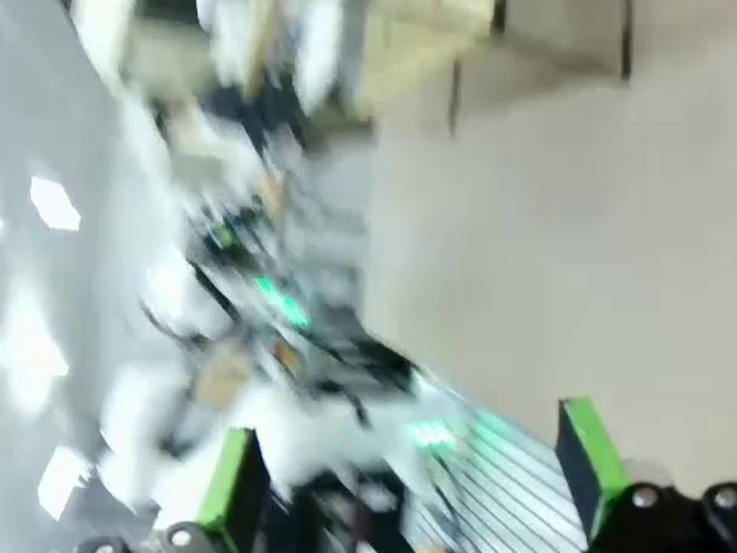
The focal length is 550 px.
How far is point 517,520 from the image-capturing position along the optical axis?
0.821 meters

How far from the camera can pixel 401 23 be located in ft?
2.043

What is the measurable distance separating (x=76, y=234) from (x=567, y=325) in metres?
4.819

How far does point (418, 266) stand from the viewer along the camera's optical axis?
3.085 feet

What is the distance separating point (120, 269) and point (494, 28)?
5.333 meters

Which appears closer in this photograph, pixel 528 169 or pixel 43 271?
pixel 528 169

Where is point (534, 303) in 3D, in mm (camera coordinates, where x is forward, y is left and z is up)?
(605, -189, -31)

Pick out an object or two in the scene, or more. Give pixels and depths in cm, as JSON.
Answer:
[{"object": "shelf", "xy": [423, 44], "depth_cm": 55.5}]

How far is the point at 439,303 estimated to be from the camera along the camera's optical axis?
850 millimetres

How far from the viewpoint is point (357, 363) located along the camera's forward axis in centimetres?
263.1

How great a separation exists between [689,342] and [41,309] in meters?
4.282

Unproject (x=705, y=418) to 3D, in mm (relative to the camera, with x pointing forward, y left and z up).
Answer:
(358, -260, -113)

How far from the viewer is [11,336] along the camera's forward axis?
3.126 meters

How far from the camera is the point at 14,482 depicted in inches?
119.16

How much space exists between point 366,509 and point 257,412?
1.416 m

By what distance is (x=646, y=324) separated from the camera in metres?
0.434

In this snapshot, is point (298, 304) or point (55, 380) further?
point (55, 380)

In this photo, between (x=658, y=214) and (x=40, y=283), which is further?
(x=40, y=283)
